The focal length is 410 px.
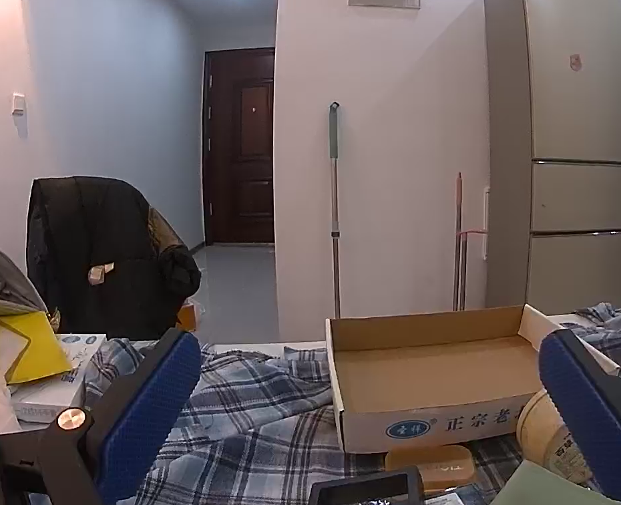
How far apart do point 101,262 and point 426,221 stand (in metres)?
1.306

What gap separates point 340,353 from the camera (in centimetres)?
43.5

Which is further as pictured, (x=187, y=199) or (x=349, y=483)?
(x=187, y=199)

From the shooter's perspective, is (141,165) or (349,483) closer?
(349,483)

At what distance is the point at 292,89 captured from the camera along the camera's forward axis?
1647 millimetres

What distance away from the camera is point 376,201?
1710mm

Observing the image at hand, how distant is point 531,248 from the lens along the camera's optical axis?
4.042 ft

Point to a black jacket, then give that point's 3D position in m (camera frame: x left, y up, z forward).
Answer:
(104, 263), at (0.724, -0.052, 1.312)

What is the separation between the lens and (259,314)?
2528mm

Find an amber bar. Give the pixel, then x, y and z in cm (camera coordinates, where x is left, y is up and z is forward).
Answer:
(431, 463), at (-7.6, -14.5, 24.3)

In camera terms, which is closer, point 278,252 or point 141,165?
point 278,252

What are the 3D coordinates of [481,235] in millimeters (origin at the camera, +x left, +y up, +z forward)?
(-748, 67, 1691)

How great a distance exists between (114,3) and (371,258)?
2.375 meters

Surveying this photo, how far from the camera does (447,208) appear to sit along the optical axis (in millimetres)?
1687

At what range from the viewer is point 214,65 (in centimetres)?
410.3

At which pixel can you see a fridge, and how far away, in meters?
[571,136], 1.129 meters

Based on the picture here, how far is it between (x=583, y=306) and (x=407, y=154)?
950mm

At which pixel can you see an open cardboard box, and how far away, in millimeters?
(431, 367), 395 millimeters

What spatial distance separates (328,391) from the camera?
378 mm

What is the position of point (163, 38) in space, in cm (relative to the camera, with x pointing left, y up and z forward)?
(134.5, 180.3, 307.4)

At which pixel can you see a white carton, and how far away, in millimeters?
(54, 380), 331 millimeters

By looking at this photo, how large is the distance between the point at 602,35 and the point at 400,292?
135.0cm
